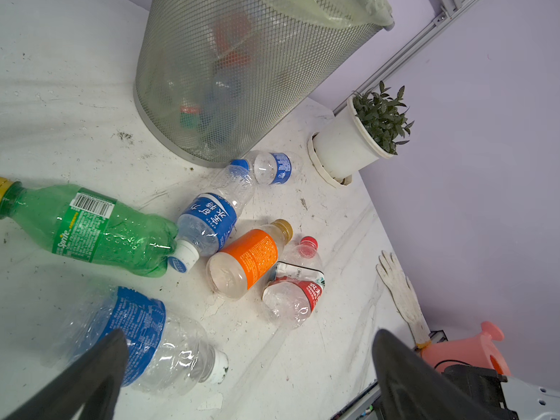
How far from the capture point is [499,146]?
0.664 meters

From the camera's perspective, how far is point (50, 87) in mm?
268

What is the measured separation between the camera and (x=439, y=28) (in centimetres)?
73.7

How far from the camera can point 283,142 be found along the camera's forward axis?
0.590m

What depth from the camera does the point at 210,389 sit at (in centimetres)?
26.4

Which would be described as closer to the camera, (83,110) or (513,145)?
(83,110)

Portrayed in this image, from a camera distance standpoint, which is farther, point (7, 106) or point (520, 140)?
point (520, 140)

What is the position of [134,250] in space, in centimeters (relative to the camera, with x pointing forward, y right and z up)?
(21.9, -14.0, -3.6)

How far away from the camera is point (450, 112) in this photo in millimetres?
734

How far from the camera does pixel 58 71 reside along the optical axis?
28.3 cm

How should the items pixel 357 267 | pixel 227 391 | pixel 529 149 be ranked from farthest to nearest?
pixel 529 149 → pixel 357 267 → pixel 227 391

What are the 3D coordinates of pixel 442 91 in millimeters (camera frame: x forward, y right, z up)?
(747, 457, 315)

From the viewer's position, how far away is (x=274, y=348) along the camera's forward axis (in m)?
0.342

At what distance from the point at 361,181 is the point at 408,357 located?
76.6 cm

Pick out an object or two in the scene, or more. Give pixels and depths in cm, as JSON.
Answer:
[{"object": "green Sprite bottle", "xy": [81, 224], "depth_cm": 19.0}, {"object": "blue-labelled bottle", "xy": [144, 321], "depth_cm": 19.5}]

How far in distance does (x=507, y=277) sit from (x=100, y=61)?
36.78 inches

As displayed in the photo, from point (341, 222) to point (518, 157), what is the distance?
0.435m

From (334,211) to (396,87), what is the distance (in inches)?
19.59
